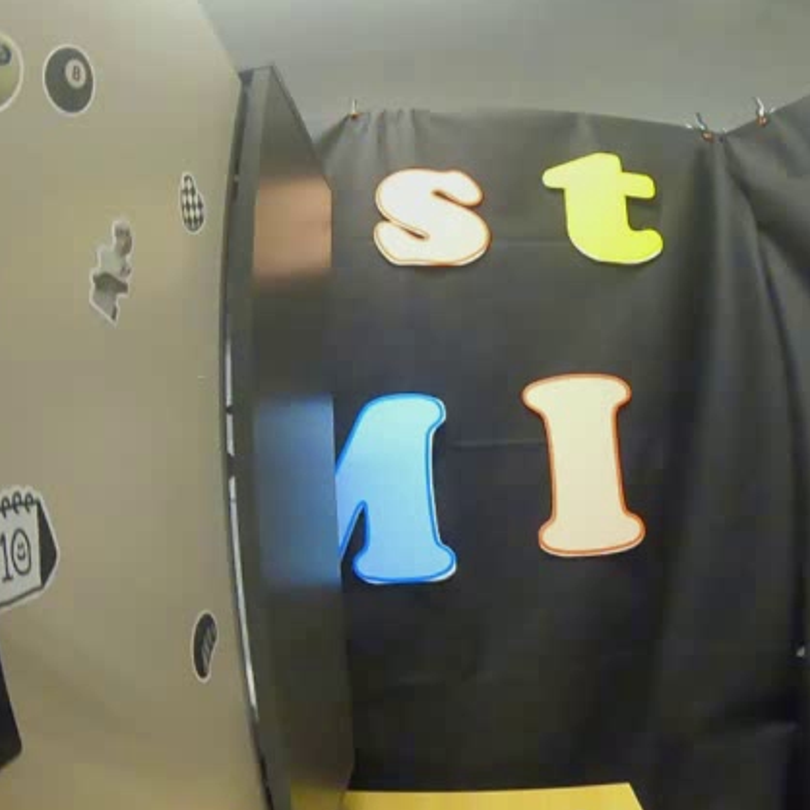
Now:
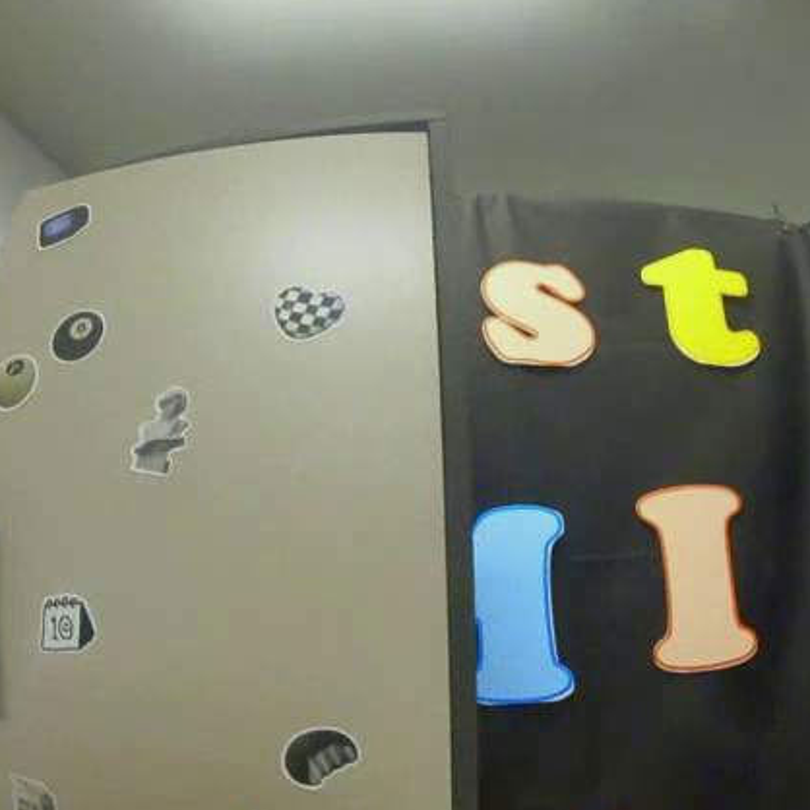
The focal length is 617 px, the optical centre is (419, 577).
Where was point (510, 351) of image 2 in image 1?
[400, 253]
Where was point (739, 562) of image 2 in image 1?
[626, 450]
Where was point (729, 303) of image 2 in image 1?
[633, 204]
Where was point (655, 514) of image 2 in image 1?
[542, 402]
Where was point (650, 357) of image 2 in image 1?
[545, 255]
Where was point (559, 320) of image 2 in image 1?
[453, 223]
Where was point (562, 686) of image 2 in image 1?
[444, 567]
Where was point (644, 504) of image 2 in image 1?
[530, 393]
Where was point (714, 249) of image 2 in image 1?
[622, 153]
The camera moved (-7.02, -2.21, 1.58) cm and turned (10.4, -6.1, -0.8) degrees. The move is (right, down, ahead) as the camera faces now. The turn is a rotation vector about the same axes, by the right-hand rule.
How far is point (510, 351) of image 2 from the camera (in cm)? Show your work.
In image 1: (400, 253)
Lens distortion: too large to triangulate
Depth ~ 89.8 cm
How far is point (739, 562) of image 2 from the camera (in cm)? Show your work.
In image 1: (626, 450)
Lens distortion: too large to triangulate
Depth ~ 79.7 cm
